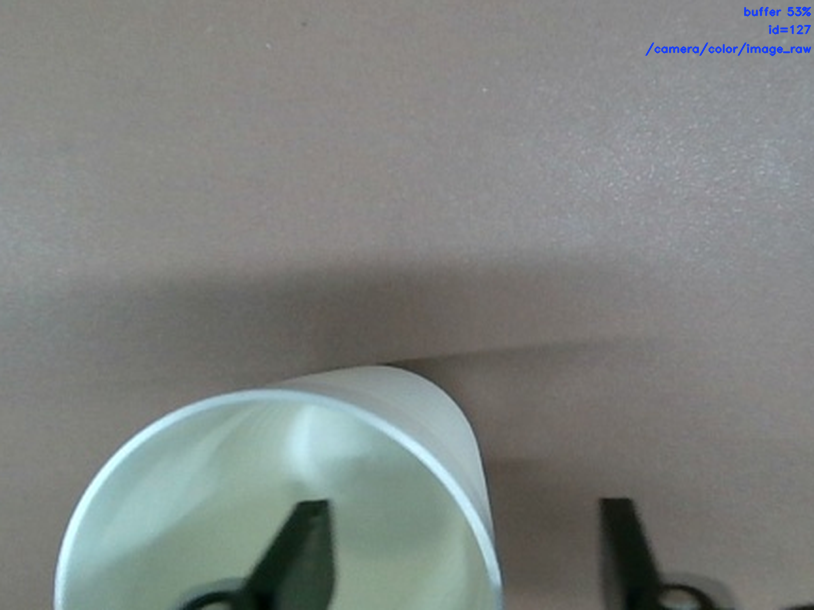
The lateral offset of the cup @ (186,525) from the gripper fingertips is 2.4 inches to the left.
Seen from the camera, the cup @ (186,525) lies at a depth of 6.3 inches.
